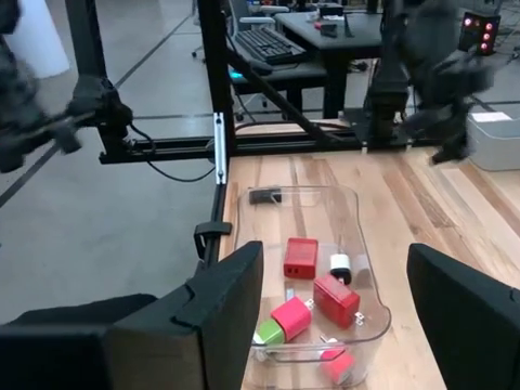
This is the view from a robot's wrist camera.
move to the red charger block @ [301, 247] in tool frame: 0.5 in to the left / 7.8 in down / 14.6 in forward
